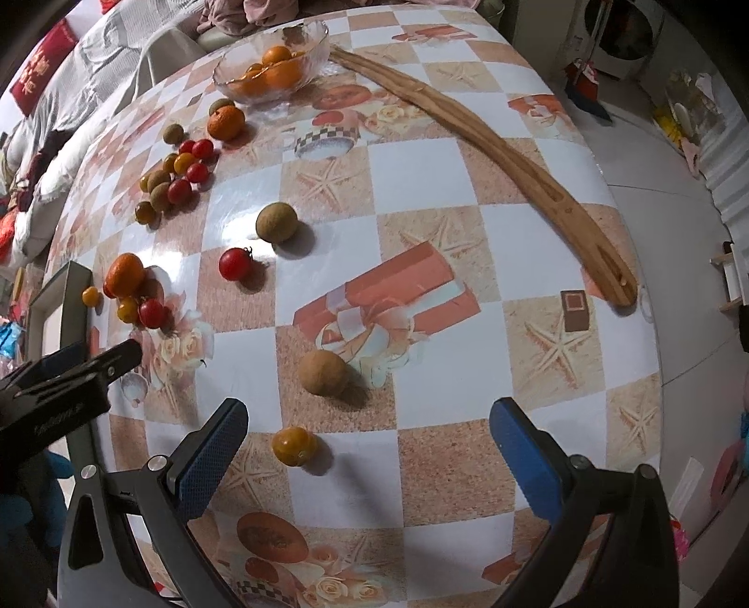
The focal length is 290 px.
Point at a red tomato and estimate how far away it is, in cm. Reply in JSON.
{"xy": [235, 262], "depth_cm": 15.9}
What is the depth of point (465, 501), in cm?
13.1
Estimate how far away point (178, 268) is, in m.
0.19
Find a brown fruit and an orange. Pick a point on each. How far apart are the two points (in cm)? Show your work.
Brown fruit: at (323, 372), depth ≈ 13.6 cm
Orange: at (227, 121), depth ≈ 18.4 cm
Offset in the image plane ≈ 22.1 cm
Depth offset = 18.4 − 13.6 = 4.8 cm
Total distance = √(offset in the image plane² + depth offset²) = √(22.1² + 4.8²) = 22.6 cm
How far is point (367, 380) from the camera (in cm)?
15.2
